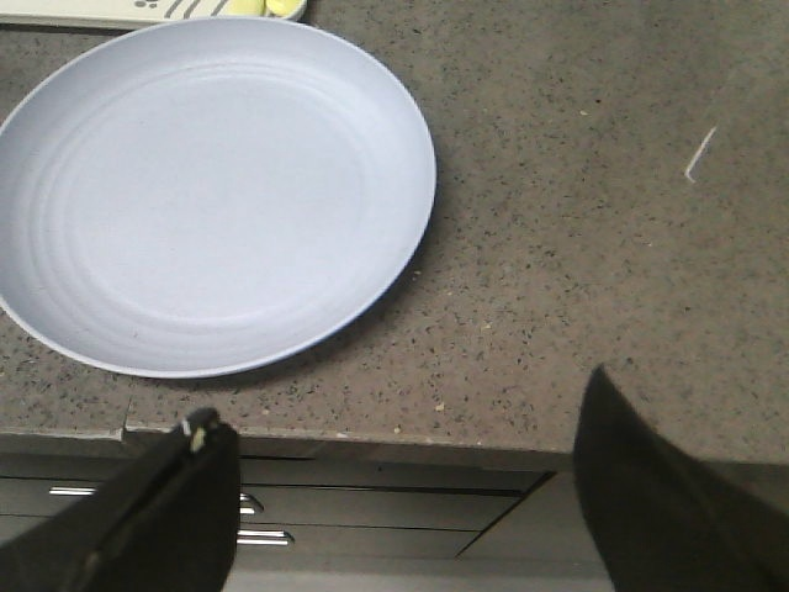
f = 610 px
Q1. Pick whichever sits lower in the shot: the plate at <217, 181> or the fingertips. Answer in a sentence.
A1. The fingertips are lower in the shot.

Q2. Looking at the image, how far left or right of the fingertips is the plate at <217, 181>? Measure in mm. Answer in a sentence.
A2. Centering the tool tip on the plate at <217, 181> calls for a sideways translation of 100 millimetres left.

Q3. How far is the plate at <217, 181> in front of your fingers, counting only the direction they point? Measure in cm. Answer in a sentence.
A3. Only counting the approach direction, the plate at <217, 181> is forward of the fingertip plane by 23.5 centimetres.

